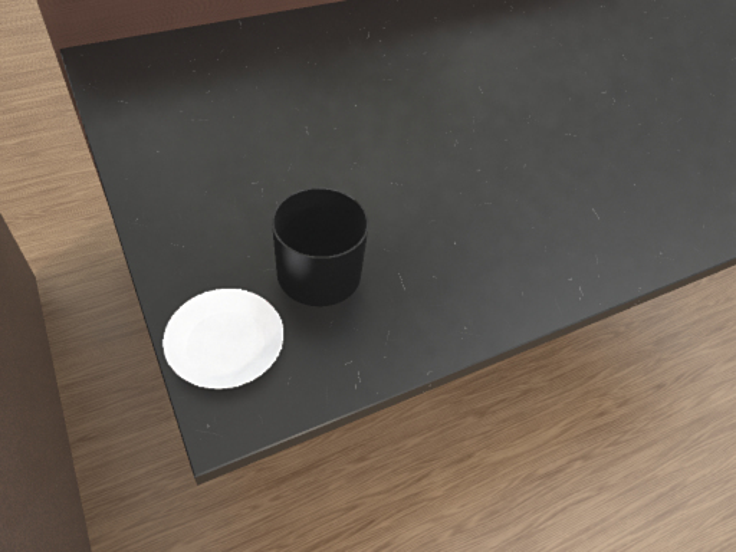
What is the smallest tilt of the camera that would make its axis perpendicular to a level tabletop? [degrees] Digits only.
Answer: 39
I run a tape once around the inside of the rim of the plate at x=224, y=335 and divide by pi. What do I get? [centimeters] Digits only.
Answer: 16
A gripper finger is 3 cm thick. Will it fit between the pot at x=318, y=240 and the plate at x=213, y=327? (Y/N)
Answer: Y
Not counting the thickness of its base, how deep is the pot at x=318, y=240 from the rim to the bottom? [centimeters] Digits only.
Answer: 11
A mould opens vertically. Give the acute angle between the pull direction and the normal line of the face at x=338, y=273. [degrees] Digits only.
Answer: 88
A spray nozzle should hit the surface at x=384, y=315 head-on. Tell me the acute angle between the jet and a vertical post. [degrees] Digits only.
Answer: 0
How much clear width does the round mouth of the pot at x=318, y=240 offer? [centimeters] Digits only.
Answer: 13
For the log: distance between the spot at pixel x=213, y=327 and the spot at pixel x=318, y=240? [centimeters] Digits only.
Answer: 22
